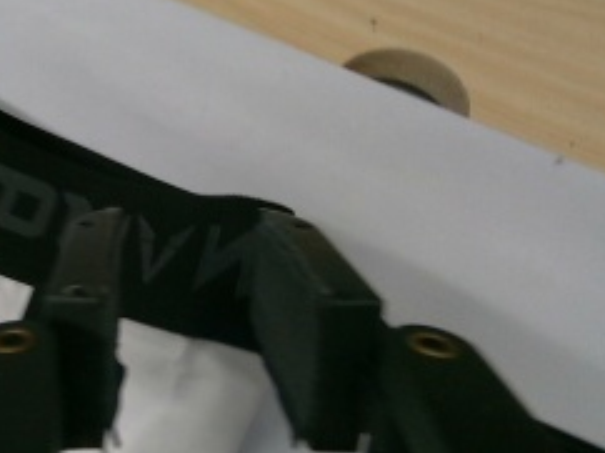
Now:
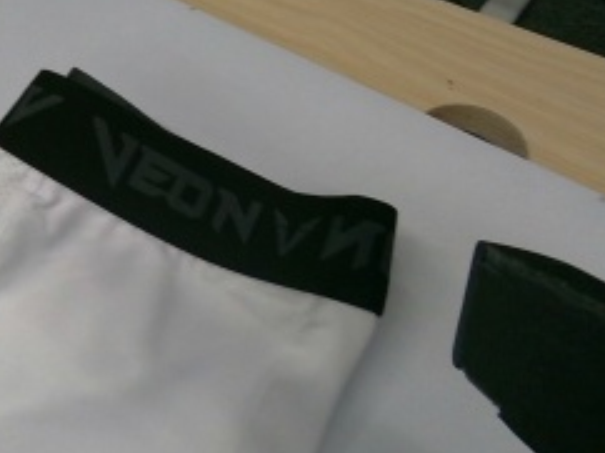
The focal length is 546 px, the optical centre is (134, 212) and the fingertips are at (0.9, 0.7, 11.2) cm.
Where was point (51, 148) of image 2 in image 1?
out of view
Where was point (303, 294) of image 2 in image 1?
[173, 335]
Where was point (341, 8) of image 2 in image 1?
out of view
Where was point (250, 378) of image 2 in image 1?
[119, 450]
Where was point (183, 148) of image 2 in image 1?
[13, 145]
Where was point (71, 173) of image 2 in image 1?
out of view
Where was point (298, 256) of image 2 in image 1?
[166, 283]
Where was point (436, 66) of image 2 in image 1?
[357, 3]
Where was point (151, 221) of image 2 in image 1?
out of view
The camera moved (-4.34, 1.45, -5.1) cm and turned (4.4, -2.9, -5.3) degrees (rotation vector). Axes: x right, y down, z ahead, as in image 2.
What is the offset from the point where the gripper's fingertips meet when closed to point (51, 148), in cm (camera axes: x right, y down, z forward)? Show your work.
In image 1: out of view, so can't triangulate
Depth: about 20.2 cm
Right of the camera = (x - centre x) * depth / focal length = (51 - 134) * 20.2 / 546 = -3.1 cm
Down from the camera = (y - centre y) * depth / focal length = (148 - 212) * 20.2 / 546 = -2.4 cm
From the fingertips = (right, down, depth) - fingertips = (-3.1, -2.4, 20.2) - (0.9, 0.7, 11.2) = (-4.0, -3.1, 9.0) cm
Between the fingers? no
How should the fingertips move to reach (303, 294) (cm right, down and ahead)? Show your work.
In image 1: (173, 335)
Lens distortion: small
Without the rotation = (173, 335) rotated by (-4.4, 2.9, 5.3) degrees = (188, 385)
Shift in x = 188 - 303 = -115 px
Pixels from centre = 188 - 134 = 54 px
Depth = (focal length * move right - pixels from centre * move ahead) / shift = (546 * (-4.34) - 54 * (-5.1)) / (-115) = (-2369.64 - (-275.4)) / (-115) = -2094.24 / (-115) = 18.2 cm
Right of the camera = (x - centre x) * depth / focal length = (303 - 134) * 18.2 / 546 = 5.6 cm
Down from the camera = (y - centre y) * depth / focal length = (294 - 212) * 18.2 / 546 = 2.7 cm
From the fingertips = (right, down, depth) - fingertips = (5.6, 2.7, 18.2) - (0.9, 0.7, 11.2) = (4.7, 2.0, 7.0) cm
Between the fingers? no
